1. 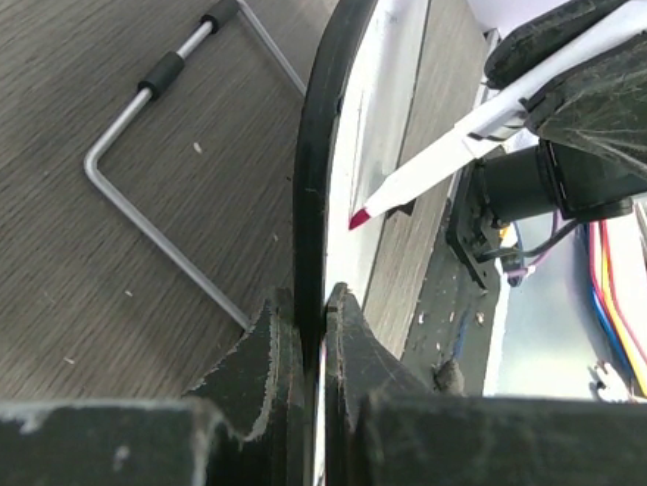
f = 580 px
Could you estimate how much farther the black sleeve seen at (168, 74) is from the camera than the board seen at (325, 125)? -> 15.6 centimetres.
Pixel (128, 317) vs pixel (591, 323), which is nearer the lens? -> Pixel (128, 317).
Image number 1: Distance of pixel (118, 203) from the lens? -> 22.6 centimetres.
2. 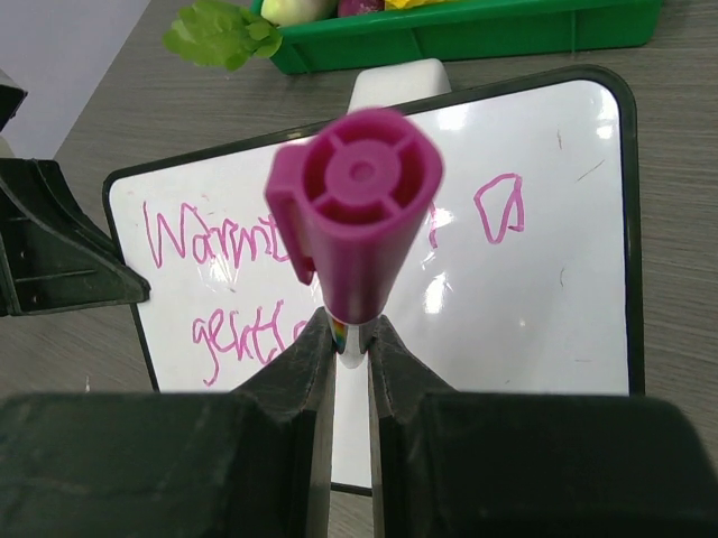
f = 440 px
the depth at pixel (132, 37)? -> 66.4 centimetres.
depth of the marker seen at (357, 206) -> 4.2 centimetres.
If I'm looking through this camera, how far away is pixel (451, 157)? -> 19.0 centimetres.
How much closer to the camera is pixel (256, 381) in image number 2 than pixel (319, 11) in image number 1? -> 30.4 centimetres.
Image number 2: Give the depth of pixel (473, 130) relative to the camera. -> 18.3 centimetres.
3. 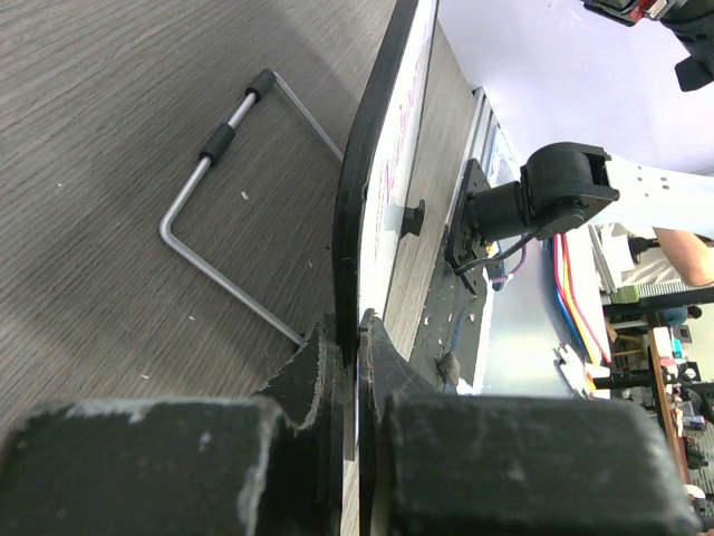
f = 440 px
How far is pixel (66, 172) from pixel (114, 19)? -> 8.9 centimetres.
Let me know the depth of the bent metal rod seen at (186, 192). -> 22.0 centimetres.
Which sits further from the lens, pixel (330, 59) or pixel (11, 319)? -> Pixel (330, 59).
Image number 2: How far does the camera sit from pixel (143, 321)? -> 29.8 centimetres.
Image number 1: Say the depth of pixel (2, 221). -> 19.0 centimetres.
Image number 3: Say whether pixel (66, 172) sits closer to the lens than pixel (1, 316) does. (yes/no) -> No.
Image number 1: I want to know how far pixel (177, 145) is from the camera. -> 25.9 centimetres.
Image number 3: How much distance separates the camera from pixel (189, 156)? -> 22.8 centimetres.
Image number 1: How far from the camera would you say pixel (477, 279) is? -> 49.0 centimetres.
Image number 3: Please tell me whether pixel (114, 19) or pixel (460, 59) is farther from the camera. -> Pixel (460, 59).
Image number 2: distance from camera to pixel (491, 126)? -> 18.0 centimetres.
